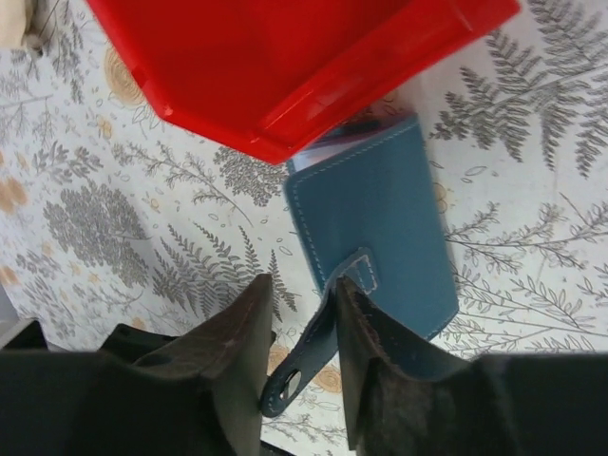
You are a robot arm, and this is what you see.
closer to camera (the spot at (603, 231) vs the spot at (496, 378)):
the spot at (496, 378)
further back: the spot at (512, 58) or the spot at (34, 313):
the spot at (34, 313)
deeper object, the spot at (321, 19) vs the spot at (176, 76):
the spot at (321, 19)
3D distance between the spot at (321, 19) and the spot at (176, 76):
2.9 inches
